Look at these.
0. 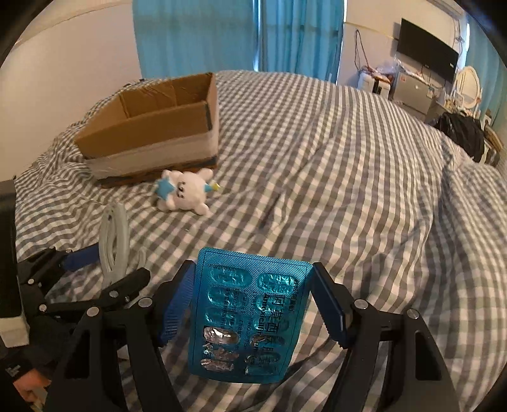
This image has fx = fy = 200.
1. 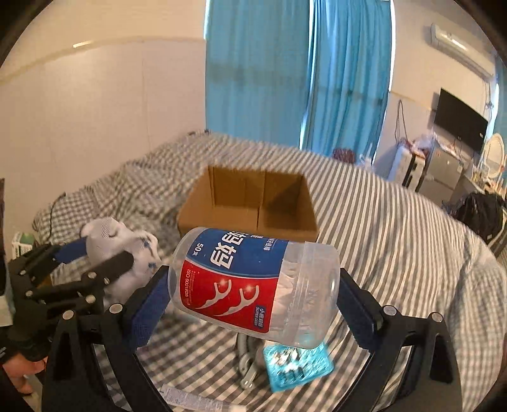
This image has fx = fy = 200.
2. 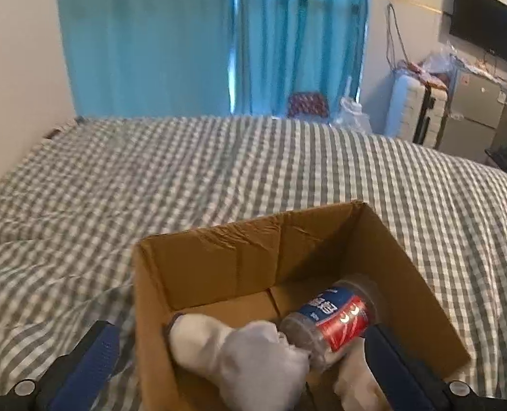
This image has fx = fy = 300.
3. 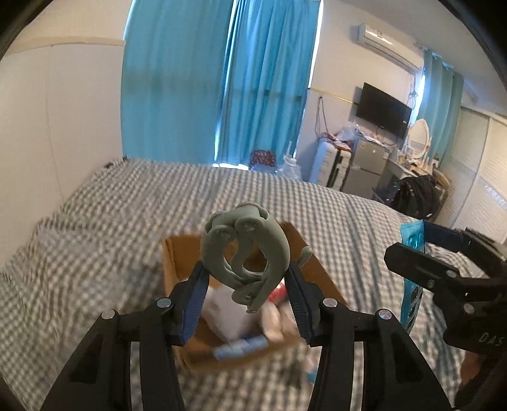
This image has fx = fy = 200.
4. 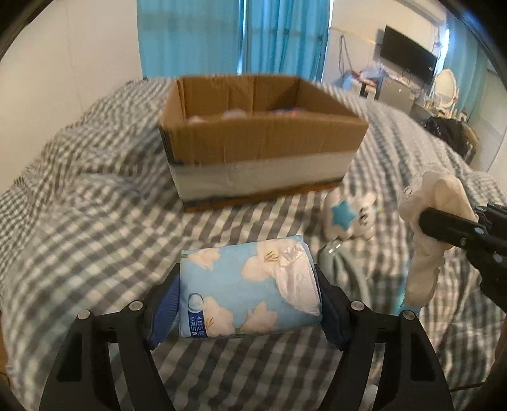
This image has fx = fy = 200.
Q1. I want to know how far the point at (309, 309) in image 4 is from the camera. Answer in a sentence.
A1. It's roughly 3.1 inches from the lens.

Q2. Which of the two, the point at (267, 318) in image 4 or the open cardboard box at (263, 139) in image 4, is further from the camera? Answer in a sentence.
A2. That's the open cardboard box at (263, 139) in image 4.

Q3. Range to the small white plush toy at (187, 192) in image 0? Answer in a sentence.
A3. It's roughly 7.8 inches from the lens.

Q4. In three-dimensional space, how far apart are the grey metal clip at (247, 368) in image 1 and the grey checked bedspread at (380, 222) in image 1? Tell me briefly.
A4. 16.3 inches

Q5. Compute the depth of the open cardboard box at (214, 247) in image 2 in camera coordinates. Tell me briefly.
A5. About 9.5 inches from the camera.

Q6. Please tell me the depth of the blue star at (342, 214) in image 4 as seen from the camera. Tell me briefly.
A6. Estimated at 6.7 inches.

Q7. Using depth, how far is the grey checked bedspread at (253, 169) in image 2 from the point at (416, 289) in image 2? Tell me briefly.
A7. Approximately 11.7 inches.

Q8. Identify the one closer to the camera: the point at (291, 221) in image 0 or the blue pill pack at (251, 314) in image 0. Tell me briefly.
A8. the blue pill pack at (251, 314) in image 0

